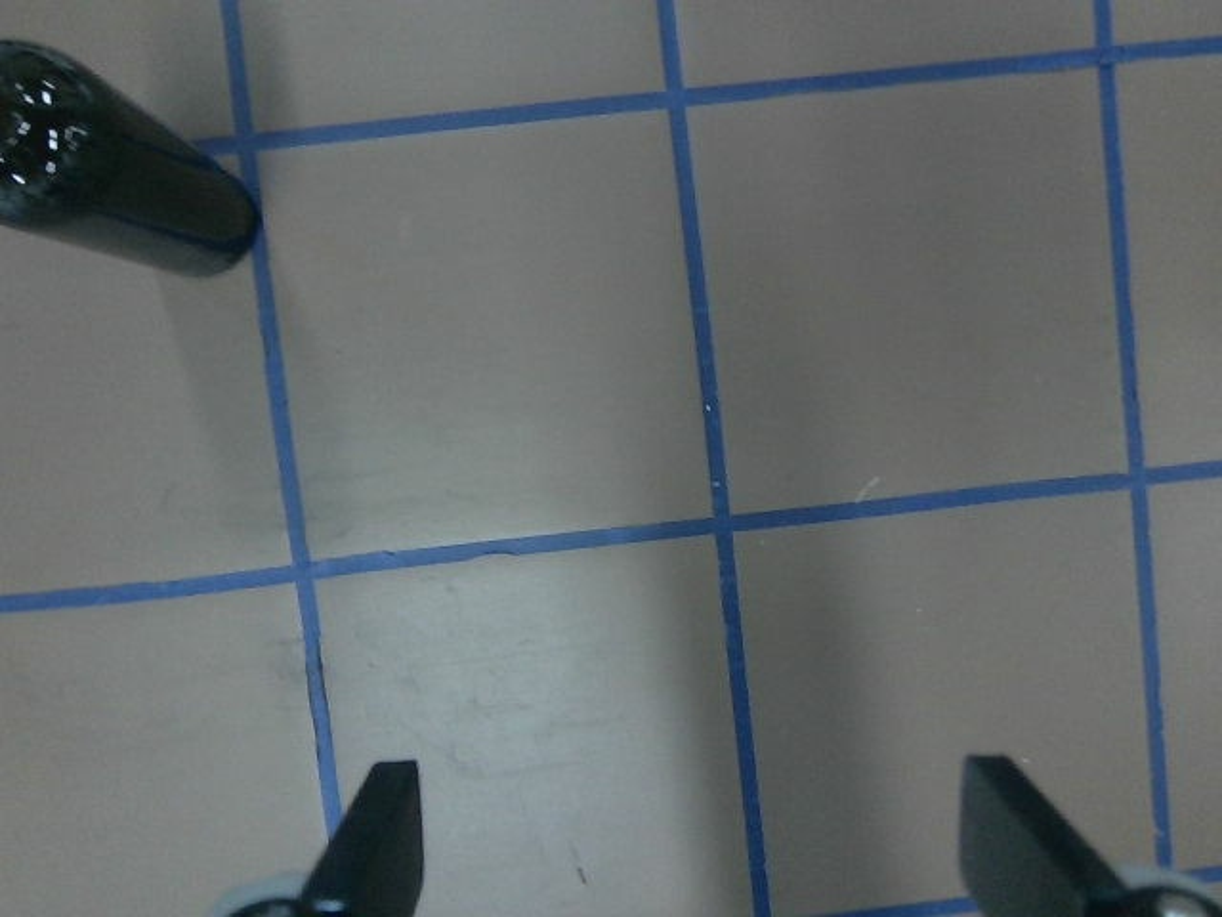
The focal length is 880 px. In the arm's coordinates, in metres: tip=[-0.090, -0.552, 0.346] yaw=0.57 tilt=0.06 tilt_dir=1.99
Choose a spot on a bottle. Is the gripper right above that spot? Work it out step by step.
Bottle: pixel (96, 176)
Where the gripper would land: (633, 536)
Gap right in the image ≈ -0.212 m
Gap up in the image ≈ 0.163 m
Image right, in the arm's axes = (cos(yaw), sin(yaw)) = (cos(0.57), sin(0.57)) = (0.842, 0.540)
Image up, in the arm's axes = (-sin(yaw), cos(yaw)) = (-0.540, 0.842)
Move = gap right × image right + gap up × image up = -0.212 × (0.842, 0.540) + 0.163 × (-0.540, 0.842) = (-0.267, 0.023) m
Goal = tip + move = (-0.090, -0.552) + (-0.267, 0.023) = (-0.357, -0.529) m
Distance to move = √((-0.267)² + 0.023²) = 0.268 m
Lined up (within 0.02 m)? 0.268 ≥ 0.02, so no
